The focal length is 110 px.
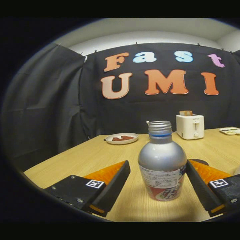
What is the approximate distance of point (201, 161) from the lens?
0.218 meters

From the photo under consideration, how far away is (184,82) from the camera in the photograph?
59.2cm

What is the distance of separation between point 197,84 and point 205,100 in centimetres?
14.5

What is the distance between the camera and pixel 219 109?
20.09 inches

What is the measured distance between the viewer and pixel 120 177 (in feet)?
0.349

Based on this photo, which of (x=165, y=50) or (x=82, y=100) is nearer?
(x=165, y=50)

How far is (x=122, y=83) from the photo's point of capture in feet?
2.467

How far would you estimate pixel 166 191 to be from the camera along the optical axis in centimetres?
11.1

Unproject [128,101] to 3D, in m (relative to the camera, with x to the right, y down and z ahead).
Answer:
(0.055, -0.147, 0.750)

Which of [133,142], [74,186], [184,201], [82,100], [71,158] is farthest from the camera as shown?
[82,100]

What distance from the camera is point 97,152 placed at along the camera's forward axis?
460 mm

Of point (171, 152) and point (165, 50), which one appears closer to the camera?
point (171, 152)

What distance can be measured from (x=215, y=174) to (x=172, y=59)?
0.823 m

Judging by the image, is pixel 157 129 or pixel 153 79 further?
pixel 153 79

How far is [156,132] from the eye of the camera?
0.119 metres

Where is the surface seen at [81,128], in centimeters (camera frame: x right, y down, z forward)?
(-33.5, 7.4, 89.6)

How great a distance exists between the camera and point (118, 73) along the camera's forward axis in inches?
29.81

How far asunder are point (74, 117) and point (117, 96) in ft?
1.319

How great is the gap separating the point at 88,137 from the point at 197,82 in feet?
3.113

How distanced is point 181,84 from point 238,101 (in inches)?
19.17

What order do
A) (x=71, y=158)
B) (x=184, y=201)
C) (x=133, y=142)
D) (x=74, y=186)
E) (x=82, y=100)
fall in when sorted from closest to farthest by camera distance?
1. (x=74, y=186)
2. (x=184, y=201)
3. (x=71, y=158)
4. (x=133, y=142)
5. (x=82, y=100)

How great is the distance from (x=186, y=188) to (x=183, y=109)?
0.607 metres

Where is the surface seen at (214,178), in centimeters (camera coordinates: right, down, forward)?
(8.2, 6.5, 5.8)
